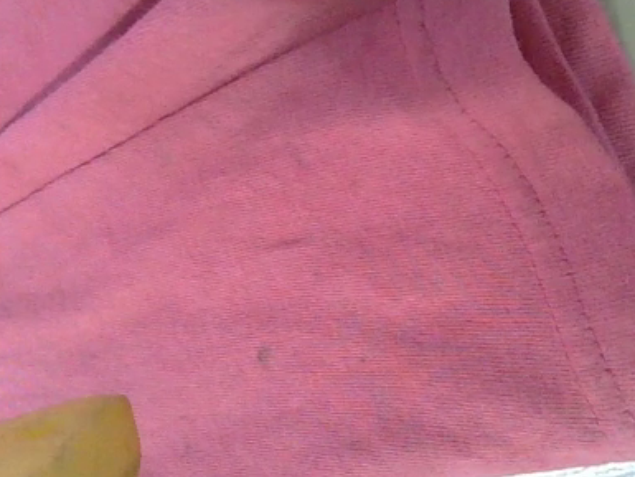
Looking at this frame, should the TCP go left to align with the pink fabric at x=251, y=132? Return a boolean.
True
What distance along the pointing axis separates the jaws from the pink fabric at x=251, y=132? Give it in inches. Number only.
2.5
